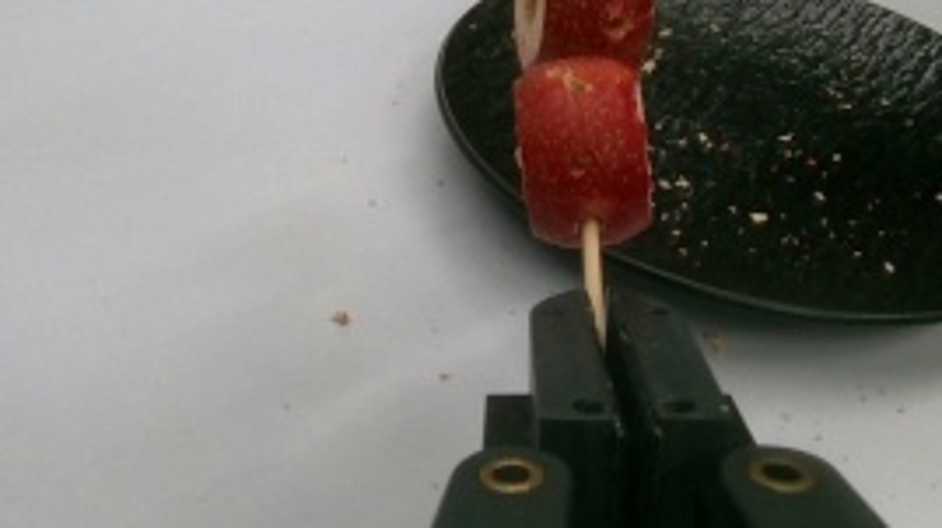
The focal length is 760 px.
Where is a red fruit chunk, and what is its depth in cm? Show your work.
Pixel: (576, 92)
Opposite edges: (575, 61), (589, 218)
Span in pixels = sqrt((589 - 575)^2 + (218 - 61)^2) = 158 px
Physical span ≈ 2.1 cm
Distance from the camera = focal length * physical span / span in pixels = 760 * 2.1 / 158 = 10.1 cm
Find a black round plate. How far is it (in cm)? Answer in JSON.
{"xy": [870, 183], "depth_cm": 24.2}
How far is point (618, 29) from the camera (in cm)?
10.7
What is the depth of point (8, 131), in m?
0.237
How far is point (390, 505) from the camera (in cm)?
15.9
